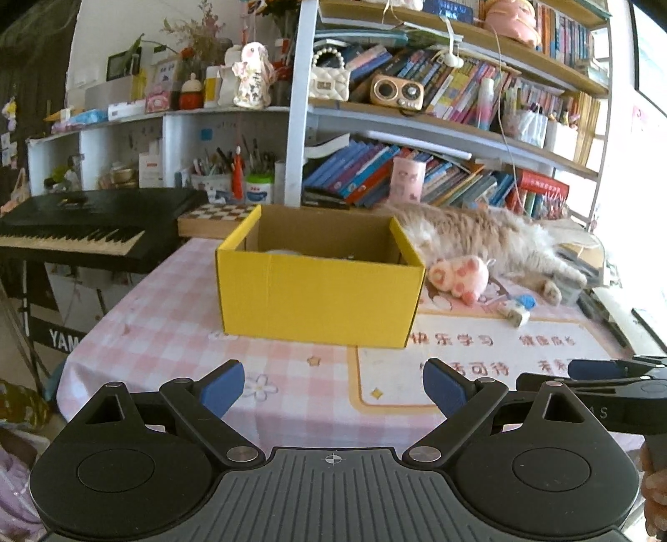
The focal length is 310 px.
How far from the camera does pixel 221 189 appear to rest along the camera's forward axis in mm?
867

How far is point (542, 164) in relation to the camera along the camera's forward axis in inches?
35.83

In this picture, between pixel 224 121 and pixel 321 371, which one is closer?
pixel 321 371

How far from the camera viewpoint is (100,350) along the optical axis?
0.30m

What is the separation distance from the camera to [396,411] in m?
0.29

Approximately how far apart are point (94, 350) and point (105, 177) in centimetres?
88.6

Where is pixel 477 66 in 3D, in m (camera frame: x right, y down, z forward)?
(0.386, -0.600, 0.624)

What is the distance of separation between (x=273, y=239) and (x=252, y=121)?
61.5 cm

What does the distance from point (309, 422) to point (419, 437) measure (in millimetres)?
113

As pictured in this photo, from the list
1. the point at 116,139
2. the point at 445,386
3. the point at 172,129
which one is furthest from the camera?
the point at 116,139

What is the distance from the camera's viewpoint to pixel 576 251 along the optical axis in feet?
2.00

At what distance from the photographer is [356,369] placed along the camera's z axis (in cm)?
34.6

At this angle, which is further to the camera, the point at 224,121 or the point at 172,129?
the point at 224,121

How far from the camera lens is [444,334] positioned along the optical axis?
0.42 metres

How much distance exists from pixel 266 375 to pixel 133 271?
1.325ft

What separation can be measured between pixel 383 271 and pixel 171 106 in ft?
2.65

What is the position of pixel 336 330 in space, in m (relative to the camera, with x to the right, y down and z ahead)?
(0.001, 0.051, 0.366)

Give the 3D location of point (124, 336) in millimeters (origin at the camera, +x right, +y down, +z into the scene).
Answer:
(-274, 64, 333)

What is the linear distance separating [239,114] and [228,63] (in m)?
0.36

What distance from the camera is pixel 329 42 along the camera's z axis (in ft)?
1.87

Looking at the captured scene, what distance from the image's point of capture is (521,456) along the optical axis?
52 mm

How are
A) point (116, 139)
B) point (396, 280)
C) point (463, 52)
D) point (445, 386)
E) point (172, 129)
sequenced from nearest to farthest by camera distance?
1. point (445, 386)
2. point (396, 280)
3. point (463, 52)
4. point (172, 129)
5. point (116, 139)

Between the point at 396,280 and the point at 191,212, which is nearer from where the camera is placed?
the point at 396,280
